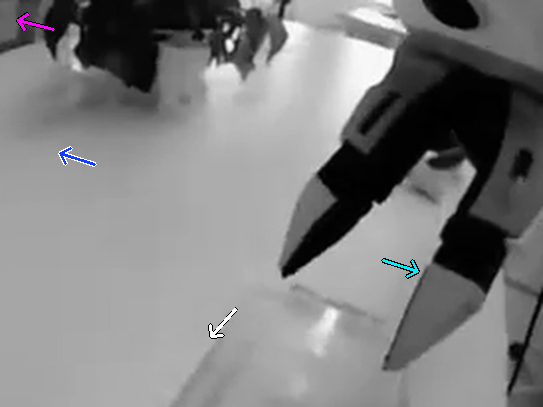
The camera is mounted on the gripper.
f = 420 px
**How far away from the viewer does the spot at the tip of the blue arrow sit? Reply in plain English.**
The spot at the tip of the blue arrow has a depth from the camera of 0.484 m.

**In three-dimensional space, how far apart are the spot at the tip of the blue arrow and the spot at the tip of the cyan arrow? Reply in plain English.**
The 3D distance between the spot at the tip of the blue arrow and the spot at the tip of the cyan arrow comes to 0.440 m.

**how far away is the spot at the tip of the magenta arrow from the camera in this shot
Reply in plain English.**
Measured from the camera, the spot at the tip of the magenta arrow is 2.086 m away.

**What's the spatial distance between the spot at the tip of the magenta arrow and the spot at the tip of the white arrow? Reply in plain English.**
Measured point to point, the spot at the tip of the magenta arrow and the spot at the tip of the white arrow are 2.664 m apart.

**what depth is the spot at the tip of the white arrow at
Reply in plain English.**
The spot at the tip of the white arrow is at a depth of 0.294 m.

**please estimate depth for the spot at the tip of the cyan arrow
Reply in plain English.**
The camera is separated from the spot at the tip of the cyan arrow by 0.408 m.

